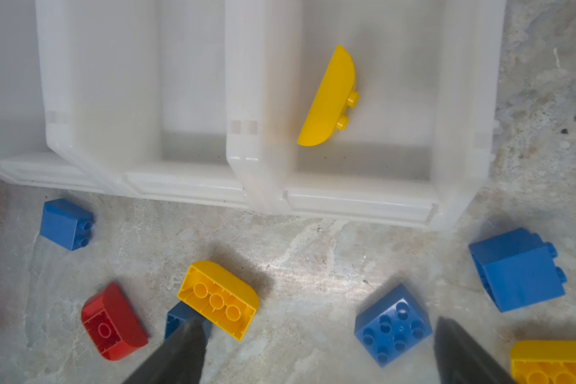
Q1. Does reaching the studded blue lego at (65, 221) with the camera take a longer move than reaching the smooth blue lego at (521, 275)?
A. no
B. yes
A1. B

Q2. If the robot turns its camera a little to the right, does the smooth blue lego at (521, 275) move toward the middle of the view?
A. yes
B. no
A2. A

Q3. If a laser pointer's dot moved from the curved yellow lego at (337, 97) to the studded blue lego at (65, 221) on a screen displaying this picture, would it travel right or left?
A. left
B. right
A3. A

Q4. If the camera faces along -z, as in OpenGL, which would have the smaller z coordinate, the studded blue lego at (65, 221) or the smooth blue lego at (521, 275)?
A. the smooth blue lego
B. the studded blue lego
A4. B

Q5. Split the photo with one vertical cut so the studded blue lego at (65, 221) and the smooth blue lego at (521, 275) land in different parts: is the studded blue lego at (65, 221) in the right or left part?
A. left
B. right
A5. A

